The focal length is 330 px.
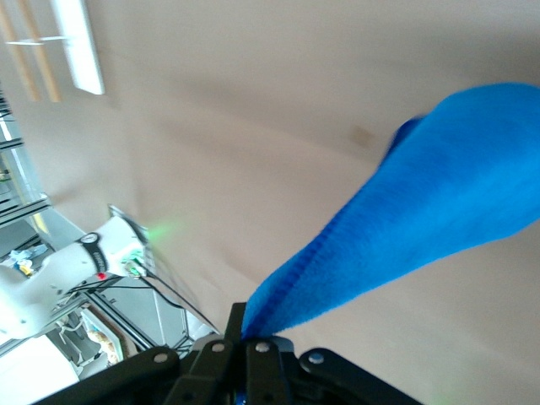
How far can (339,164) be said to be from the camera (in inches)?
19.20

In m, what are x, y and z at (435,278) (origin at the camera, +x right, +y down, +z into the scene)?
(0.239, 0.108, 0.473)

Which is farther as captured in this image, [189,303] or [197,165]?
[189,303]

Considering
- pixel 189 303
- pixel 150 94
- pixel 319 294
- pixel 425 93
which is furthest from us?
pixel 189 303

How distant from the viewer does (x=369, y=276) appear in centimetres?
15.6

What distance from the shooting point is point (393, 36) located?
37.1cm

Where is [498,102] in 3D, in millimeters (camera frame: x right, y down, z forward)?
(162, -73, 232)

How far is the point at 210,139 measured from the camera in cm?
63.3

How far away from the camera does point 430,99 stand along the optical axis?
1.237 ft

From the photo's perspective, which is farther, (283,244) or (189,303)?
(189,303)

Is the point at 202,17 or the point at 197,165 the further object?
the point at 197,165

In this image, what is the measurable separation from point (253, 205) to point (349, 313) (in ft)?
0.902

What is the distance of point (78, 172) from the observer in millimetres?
1100

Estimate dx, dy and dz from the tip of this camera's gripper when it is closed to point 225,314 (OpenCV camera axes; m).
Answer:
(-0.119, 0.250, 0.749)

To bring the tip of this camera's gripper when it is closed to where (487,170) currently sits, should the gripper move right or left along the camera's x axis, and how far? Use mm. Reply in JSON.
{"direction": "right", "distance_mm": 142}

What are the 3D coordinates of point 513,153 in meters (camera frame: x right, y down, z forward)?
(0.156, -0.033, 0.210)

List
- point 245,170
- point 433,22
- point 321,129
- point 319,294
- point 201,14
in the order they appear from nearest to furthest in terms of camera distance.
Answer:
point 319,294 → point 433,22 → point 321,129 → point 201,14 → point 245,170

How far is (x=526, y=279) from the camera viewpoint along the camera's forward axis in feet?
1.313

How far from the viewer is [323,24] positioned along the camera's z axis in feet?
1.351

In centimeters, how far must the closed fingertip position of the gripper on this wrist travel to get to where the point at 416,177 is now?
11.6

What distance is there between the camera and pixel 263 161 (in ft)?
1.885

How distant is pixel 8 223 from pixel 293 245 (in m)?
1.302

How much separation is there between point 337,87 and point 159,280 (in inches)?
35.38

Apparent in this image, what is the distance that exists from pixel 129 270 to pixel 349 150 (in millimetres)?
834

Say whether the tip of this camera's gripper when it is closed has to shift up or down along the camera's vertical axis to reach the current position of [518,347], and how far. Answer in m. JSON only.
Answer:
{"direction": "down", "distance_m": 0.137}

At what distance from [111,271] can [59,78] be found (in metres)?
0.566

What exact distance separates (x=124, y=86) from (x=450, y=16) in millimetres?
651
